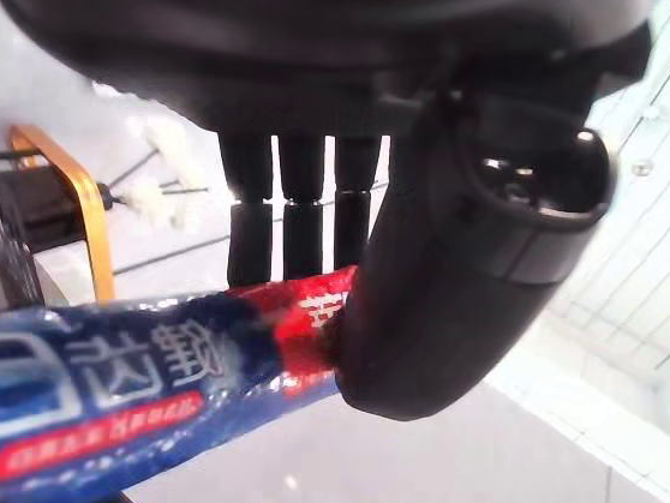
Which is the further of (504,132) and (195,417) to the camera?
(195,417)

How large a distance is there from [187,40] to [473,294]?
55mm

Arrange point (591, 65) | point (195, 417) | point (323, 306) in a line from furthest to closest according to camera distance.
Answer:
point (323, 306) → point (195, 417) → point (591, 65)

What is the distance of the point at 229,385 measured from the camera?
77mm

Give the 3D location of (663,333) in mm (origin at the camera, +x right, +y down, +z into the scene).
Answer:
(1538, 383, 1676)

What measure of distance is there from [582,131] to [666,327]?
223.5cm

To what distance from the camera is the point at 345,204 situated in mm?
137

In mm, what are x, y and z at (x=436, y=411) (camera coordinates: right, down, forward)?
(24, 37, 84)

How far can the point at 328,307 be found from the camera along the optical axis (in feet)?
0.33

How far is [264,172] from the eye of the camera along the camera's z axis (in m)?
0.13

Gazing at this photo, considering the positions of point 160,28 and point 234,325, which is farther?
point 234,325

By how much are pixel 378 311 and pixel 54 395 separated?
0.06 meters

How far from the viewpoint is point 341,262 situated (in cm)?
13.9

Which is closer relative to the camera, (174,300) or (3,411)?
(3,411)

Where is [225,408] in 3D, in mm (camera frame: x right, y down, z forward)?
(-23, 33, 76)

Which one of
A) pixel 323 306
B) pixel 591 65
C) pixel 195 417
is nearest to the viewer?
pixel 591 65

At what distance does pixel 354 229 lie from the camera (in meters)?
0.14

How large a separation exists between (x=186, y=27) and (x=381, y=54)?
2.5cm

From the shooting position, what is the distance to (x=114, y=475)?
63mm

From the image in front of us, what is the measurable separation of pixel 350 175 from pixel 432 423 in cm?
125.8

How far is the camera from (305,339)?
9.2 cm

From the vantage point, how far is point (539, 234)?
0.05m

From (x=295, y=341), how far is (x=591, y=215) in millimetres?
66
